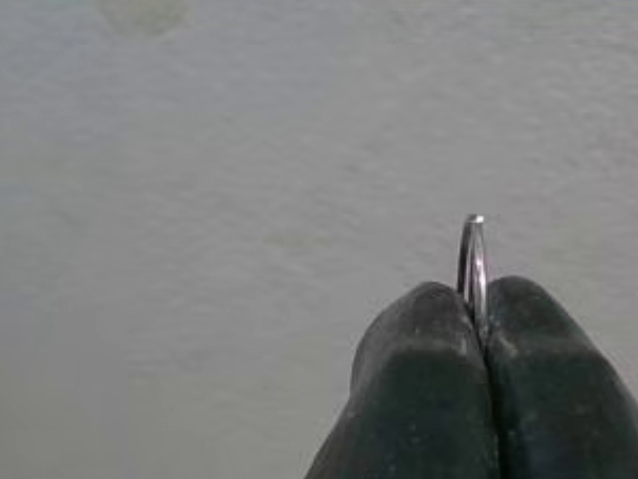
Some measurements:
What's the depth to the surface at (545, 11) (centimetres)? 26.1cm
What's the depth to the surface at (83, 206) (centimetres)? 39.4cm
What's the depth to the surface at (68, 467) (centimetres)? 48.4cm
What's the depth to the surface at (179, 32) (centimetres)? 33.1cm
